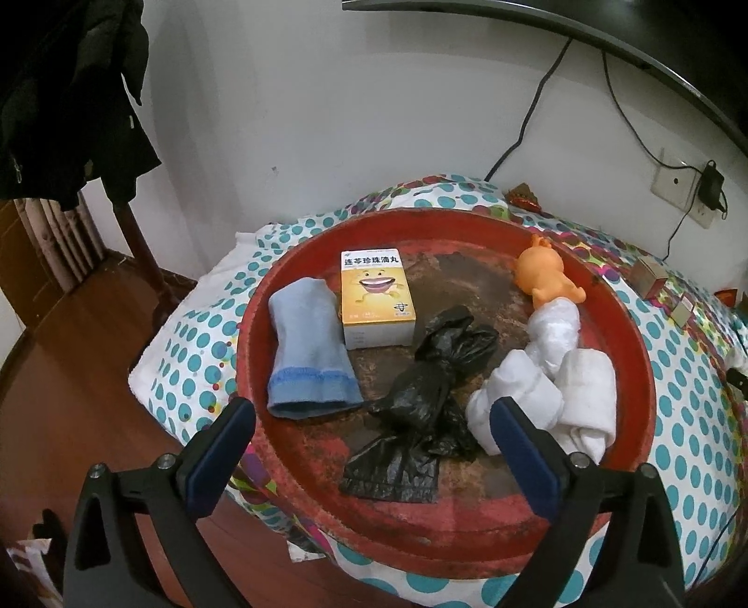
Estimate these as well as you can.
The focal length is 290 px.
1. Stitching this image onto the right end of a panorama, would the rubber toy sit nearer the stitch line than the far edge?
no
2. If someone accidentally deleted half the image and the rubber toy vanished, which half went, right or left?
right
